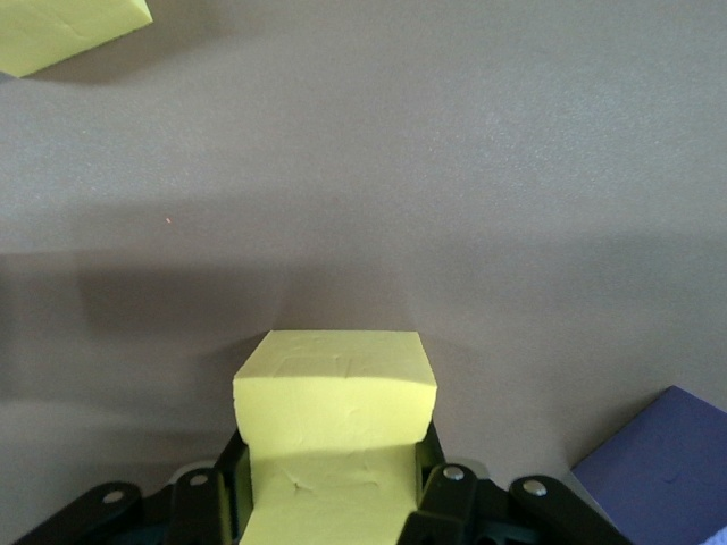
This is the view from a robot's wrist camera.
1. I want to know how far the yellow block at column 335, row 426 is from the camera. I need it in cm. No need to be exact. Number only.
13
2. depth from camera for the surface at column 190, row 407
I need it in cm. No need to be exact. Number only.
19
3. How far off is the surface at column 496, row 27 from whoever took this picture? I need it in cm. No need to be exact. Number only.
17
